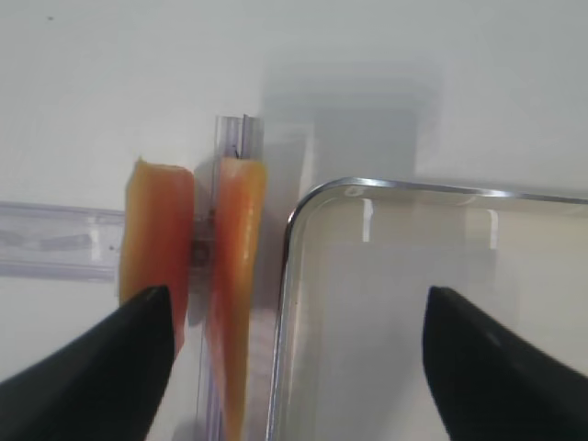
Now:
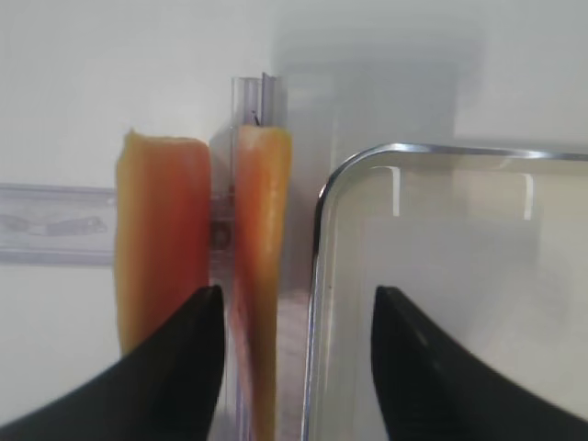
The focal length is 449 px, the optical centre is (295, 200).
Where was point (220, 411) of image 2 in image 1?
[191, 417]
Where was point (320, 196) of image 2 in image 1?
[289, 220]
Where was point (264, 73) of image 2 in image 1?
[245, 115]
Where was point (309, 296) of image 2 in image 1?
[276, 313]
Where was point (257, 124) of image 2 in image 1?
[237, 157]
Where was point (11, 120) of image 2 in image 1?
[15, 145]
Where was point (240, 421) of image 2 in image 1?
[210, 427]
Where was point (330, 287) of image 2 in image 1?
[296, 302]
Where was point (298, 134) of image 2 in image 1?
[271, 166]
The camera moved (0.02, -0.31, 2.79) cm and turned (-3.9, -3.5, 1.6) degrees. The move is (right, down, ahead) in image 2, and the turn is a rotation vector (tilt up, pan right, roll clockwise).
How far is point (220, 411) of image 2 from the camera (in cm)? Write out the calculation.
In image 1: (191, 417)
Lens distortion: small
Without the rotation = (191, 417) rotated by (3.9, 3.5, -1.6) degrees = (228, 381)
Shift in y = 381 - 411 = -30 px
Pixels from centre = 381 - 200 = 181 px
Depth = (focal length × move down - pixels from centre × move ahead) / shift = (449 × (-0.31) - 181 × 2.79) / (-30) = (-139.19 - 504.99) / (-30) = -644.18 / (-30) = 21.5 cm
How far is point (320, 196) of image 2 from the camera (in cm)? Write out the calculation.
In image 1: (289, 220)
Lens distortion: small
Without the rotation = (289, 220) rotated by (3.9, 3.5, -1.6) degrees = (317, 189)
Shift in y = 189 - 196 = -7 px, too small to triangulate
Estimated depth ≈ 19.5 cm
